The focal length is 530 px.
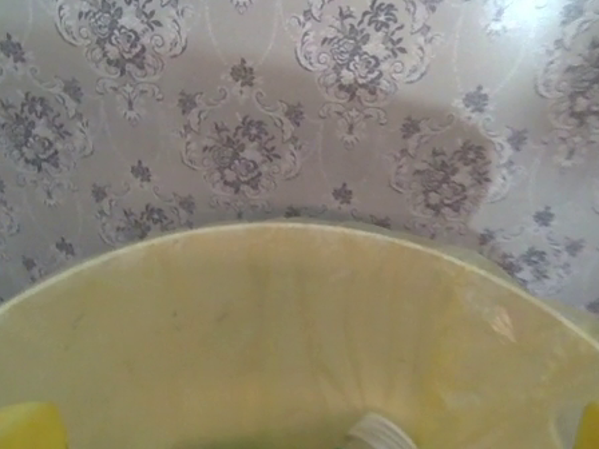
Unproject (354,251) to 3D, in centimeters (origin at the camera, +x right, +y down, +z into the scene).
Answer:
(2.5, 1.2, 23.5)

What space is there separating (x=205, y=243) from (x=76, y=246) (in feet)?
0.51

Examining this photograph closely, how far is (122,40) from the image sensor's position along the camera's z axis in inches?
10.10

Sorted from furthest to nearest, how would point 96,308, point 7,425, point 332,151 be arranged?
1. point 332,151
2. point 96,308
3. point 7,425

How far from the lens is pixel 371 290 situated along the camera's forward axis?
0.24 m

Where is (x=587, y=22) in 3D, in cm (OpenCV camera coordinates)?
(12.9, -9.1, 23.1)

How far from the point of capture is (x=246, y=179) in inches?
11.78

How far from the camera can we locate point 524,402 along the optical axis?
220 mm

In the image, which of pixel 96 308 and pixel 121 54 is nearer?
pixel 96 308

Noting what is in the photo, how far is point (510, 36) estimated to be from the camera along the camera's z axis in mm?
239

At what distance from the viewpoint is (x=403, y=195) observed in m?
0.30

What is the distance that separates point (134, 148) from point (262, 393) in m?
0.15

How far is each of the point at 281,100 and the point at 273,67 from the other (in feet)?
0.06

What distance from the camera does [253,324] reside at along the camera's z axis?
10.29 inches

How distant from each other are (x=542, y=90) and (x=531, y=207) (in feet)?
0.23

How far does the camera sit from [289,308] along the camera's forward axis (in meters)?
0.26

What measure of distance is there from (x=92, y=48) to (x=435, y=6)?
165 millimetres

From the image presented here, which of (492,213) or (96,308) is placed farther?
(492,213)

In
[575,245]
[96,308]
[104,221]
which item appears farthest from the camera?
[104,221]

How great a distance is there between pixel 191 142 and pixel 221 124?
21mm

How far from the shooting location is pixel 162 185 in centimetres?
30.6

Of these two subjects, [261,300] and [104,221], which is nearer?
[261,300]

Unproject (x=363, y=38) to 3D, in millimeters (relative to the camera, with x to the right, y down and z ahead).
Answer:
(30, -87, 245)
